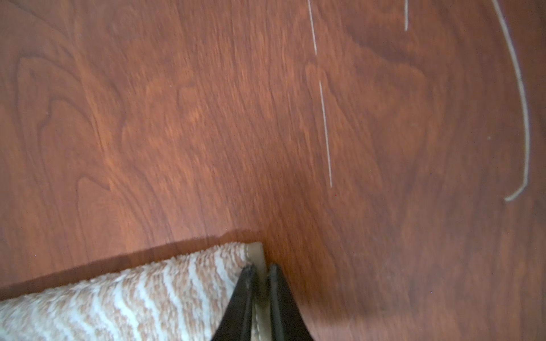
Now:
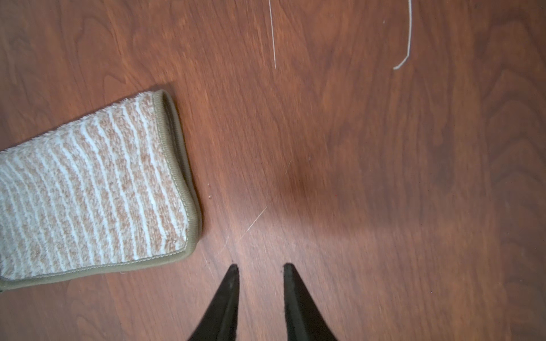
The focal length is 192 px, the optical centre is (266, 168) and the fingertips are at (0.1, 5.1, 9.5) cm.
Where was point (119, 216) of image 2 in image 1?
out of view
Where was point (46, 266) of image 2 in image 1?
out of view
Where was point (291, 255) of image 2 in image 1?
out of view
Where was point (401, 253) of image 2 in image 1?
out of view
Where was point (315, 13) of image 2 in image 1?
[389, 119]
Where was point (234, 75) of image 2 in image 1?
[270, 190]
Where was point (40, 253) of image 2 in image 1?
out of view
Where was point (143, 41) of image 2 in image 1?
[136, 136]
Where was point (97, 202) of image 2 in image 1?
out of view
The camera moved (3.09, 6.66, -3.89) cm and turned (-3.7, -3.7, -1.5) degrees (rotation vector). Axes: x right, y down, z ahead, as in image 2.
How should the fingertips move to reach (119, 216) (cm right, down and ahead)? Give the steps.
In image 1: out of view, so can't triangulate
Depth by eye ≈ 16.3 cm
Right of the camera ≈ -12.5 cm
Down from the camera ≈ 3.8 cm
Offset = (right, down, depth) - fingertips = (-12.5, 3.8, 16.3) - (0.1, 5.1, 9.5) = (-12.6, -1.3, 6.8) cm
Would closing now pinch that exact spot? no
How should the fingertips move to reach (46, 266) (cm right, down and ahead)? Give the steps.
In image 1: out of view, so can't triangulate
Depth by eye ≈ 18.6 cm
Right of the camera ≈ -21.4 cm
Down from the camera ≈ 8.9 cm
Offset = (right, down, depth) - fingertips = (-21.4, 8.9, 18.6) - (0.1, 5.1, 9.5) = (-21.5, 3.8, 9.1) cm
Would closing now pinch that exact spot? no
